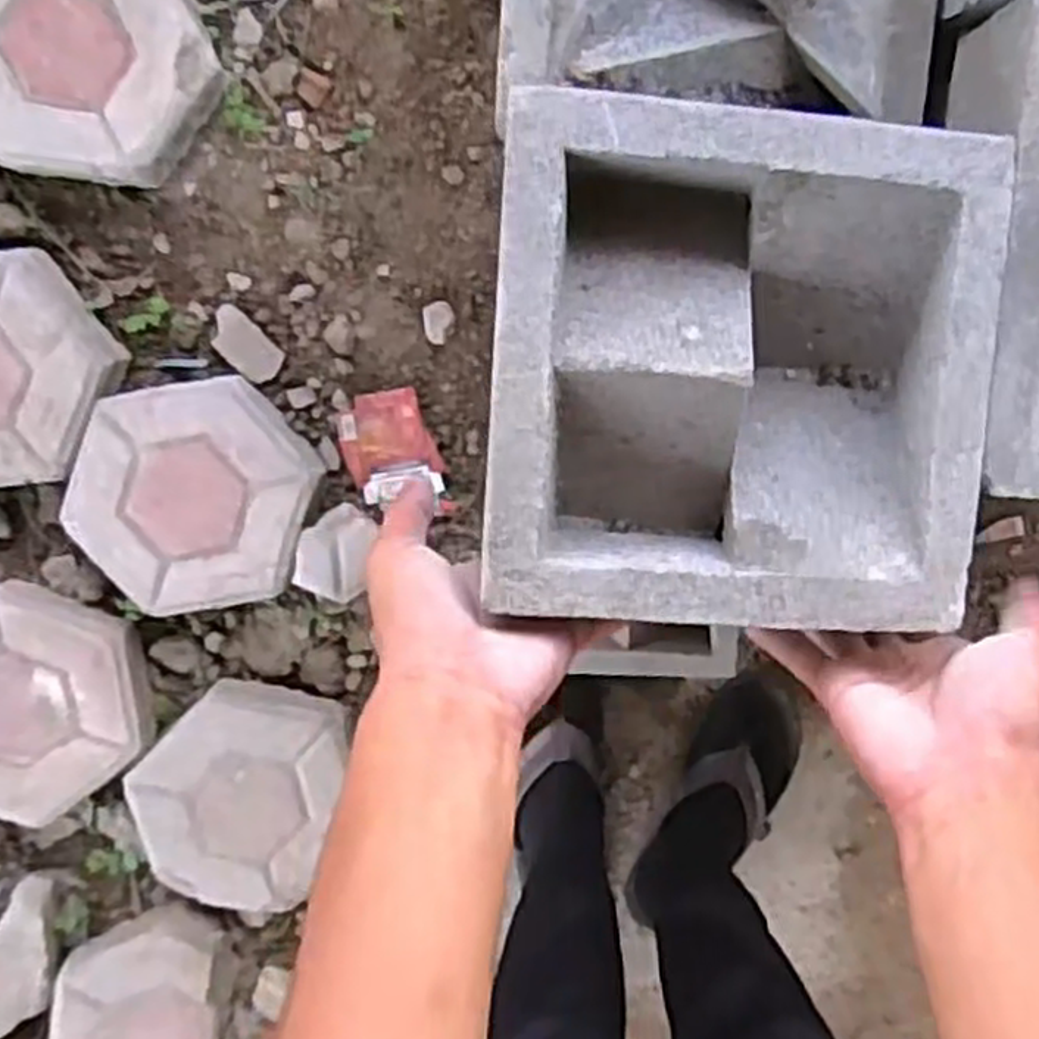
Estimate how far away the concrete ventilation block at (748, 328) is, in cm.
44.5
